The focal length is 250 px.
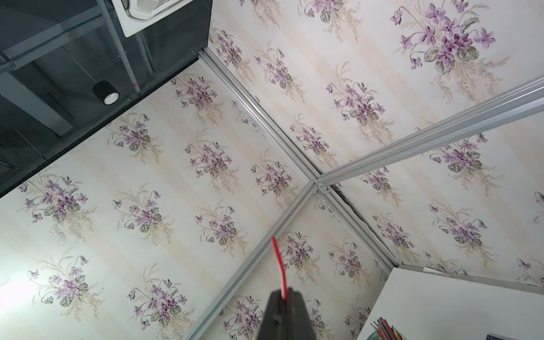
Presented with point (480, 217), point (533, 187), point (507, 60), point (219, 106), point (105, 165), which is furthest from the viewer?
point (219, 106)

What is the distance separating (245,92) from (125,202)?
18.19 inches

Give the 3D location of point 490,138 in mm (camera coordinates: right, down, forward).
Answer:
(371, -50, 405)

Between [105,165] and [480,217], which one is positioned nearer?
[480,217]

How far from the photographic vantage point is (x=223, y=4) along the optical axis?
62.8 centimetres

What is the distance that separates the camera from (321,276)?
2.671ft

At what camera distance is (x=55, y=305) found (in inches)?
23.99

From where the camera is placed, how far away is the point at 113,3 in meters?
1.799

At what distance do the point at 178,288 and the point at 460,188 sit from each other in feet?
2.378

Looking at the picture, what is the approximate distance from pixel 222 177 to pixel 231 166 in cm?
4.4

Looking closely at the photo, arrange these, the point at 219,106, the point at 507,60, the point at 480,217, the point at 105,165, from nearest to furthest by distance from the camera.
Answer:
the point at 507,60 < the point at 480,217 < the point at 105,165 < the point at 219,106

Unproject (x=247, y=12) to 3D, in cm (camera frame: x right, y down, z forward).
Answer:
(-5.7, -35.4, 59.1)

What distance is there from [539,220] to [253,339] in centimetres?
70.8

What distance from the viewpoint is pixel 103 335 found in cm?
62.7

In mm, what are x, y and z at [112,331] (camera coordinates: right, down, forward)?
(-390, 368, 633)

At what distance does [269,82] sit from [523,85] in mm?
542

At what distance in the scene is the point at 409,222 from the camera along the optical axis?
2.276ft

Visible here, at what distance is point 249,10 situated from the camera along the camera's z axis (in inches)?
23.01

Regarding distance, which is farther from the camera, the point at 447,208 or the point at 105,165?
the point at 105,165

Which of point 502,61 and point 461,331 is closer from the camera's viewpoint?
point 502,61

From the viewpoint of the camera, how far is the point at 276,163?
840 millimetres

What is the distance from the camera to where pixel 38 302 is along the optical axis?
23.67 inches

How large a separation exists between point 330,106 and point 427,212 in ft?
1.159
